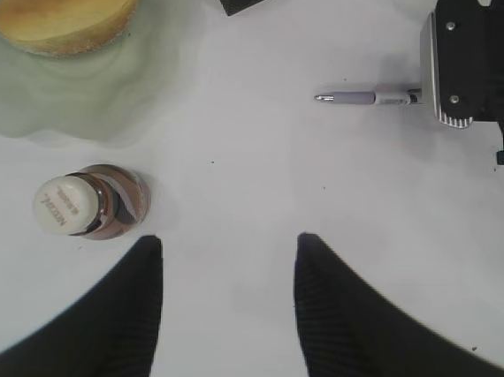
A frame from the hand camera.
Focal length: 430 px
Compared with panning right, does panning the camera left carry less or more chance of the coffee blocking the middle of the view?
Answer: more
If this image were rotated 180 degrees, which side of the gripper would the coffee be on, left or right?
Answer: right
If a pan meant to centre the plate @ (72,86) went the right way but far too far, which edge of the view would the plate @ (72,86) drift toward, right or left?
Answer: right
